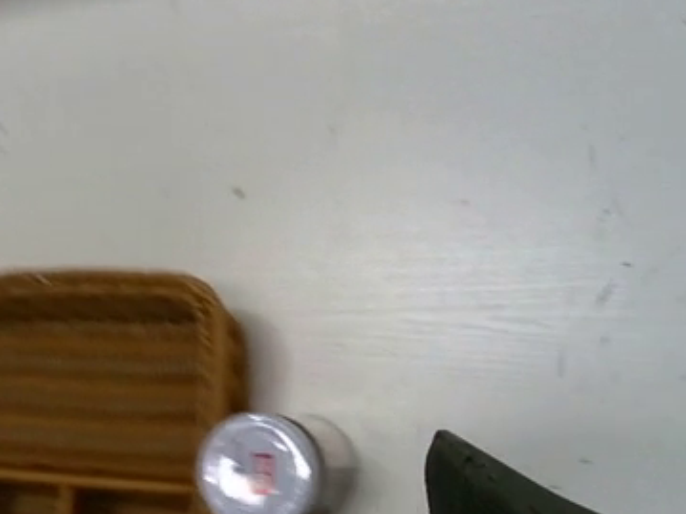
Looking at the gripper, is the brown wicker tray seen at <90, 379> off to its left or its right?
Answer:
left
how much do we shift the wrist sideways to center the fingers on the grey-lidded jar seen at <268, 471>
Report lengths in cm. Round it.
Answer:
2 centimeters to the right
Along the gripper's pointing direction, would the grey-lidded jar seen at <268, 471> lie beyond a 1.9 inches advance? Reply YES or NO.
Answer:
YES
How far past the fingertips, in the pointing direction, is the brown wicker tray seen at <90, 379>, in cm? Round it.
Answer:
24 centimeters
